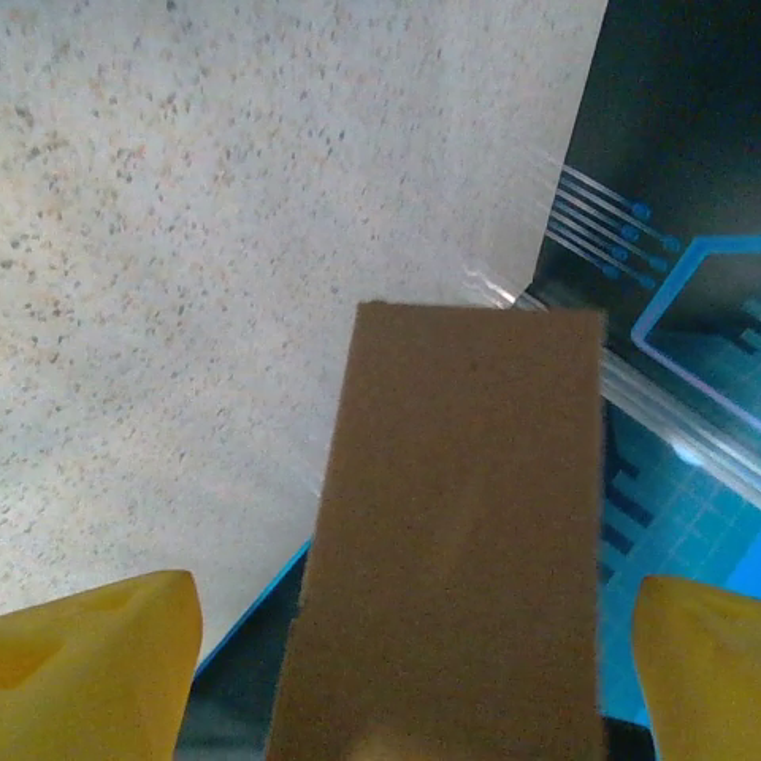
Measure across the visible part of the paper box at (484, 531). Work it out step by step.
Actual size ≈ 4.0 cm
Edge pixels: (316, 531), (596, 531)
Apparent size = 596 − 316 = 280 px
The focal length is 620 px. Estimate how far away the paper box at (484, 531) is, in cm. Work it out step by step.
Depth = focal length × actual size ÷ apparent size = 620 × 4.0 ÷ 280 = 8.9 cm
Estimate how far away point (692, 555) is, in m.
0.748
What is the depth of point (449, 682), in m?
0.081
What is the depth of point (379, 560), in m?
0.087
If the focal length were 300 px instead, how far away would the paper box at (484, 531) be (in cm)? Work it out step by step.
Depth = focal length × actual size ÷ apparent size = 300 × 4.0 ÷ 280 = 4.3 cm
